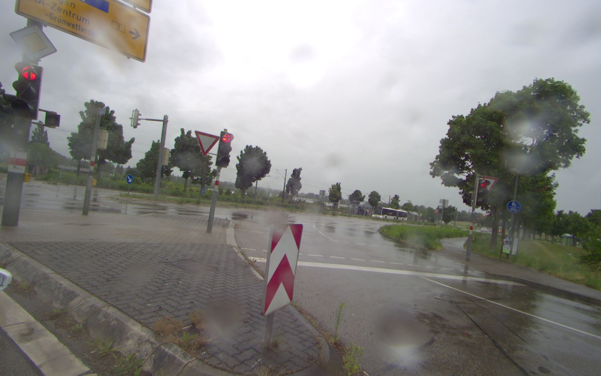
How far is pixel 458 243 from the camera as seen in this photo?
23.8m

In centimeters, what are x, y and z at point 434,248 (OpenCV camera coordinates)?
(679, 256, 1585)

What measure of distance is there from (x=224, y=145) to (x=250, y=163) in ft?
132

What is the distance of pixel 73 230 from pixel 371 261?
8032 millimetres

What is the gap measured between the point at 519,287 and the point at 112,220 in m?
12.9

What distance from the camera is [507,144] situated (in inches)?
624

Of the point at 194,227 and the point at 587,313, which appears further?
the point at 194,227

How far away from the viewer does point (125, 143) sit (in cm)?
3893

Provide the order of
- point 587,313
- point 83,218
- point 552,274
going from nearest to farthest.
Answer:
1. point 587,313
2. point 83,218
3. point 552,274

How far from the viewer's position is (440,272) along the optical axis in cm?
975

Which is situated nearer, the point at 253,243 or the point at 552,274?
the point at 253,243

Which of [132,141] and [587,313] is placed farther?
[132,141]

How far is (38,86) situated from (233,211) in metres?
15.7

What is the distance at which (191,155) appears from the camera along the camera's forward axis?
4276cm

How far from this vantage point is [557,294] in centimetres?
915

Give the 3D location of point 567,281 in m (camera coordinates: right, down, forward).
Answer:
(9.43, 2.90, 10.95)

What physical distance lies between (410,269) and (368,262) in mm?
1231

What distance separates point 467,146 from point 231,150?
14929 millimetres

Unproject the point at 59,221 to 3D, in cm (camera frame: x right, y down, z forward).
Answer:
(-652, 66, 830)

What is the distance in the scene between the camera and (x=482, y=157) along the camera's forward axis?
1683 cm

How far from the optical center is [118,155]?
1476 inches

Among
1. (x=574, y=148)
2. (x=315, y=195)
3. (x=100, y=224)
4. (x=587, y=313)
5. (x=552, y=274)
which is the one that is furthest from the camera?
(x=574, y=148)

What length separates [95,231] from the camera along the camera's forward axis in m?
7.69
